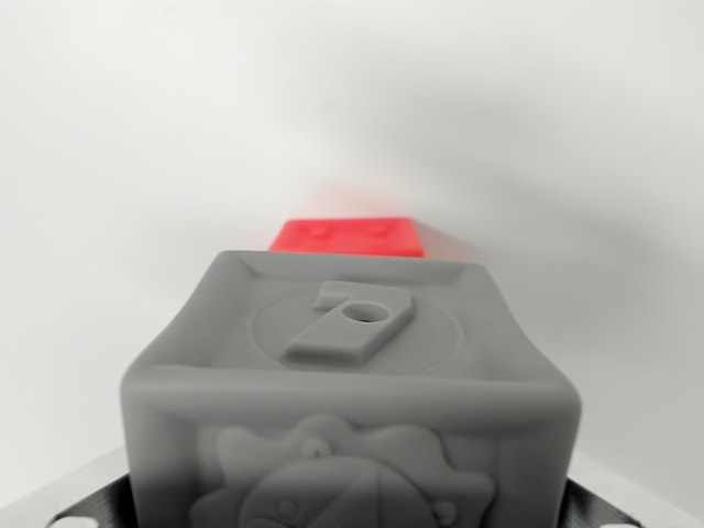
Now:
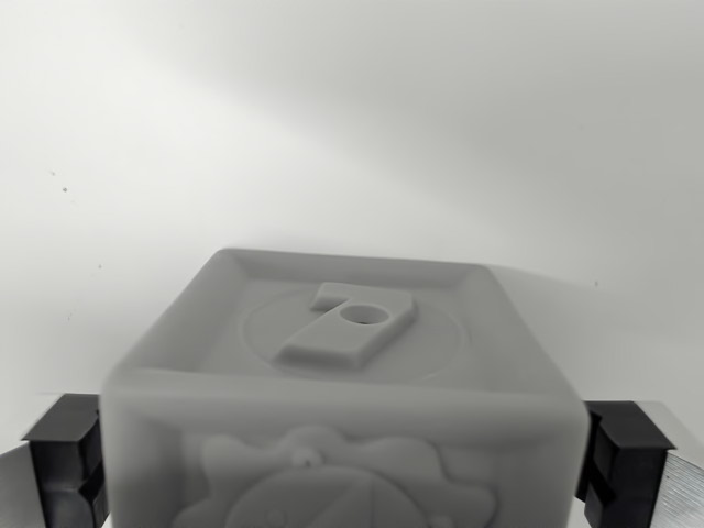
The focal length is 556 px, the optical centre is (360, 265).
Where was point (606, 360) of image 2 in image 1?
out of view
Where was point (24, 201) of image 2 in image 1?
out of view
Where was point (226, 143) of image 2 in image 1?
out of view
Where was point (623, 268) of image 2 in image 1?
out of view
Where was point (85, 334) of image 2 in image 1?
out of view
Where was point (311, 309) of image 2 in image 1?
moved
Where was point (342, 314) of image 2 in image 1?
moved
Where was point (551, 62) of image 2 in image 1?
out of view
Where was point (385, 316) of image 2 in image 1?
moved
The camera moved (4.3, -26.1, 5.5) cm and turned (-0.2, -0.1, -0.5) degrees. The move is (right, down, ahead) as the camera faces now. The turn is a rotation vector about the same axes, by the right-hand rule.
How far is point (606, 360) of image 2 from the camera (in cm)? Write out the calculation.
Same point in image 1: out of view, so can't triangulate
Estimated depth ≈ 11.7 cm
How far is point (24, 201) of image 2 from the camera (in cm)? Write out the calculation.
Same point in image 1: out of view, so can't triangulate
Estimated depth ≈ 10.8 cm
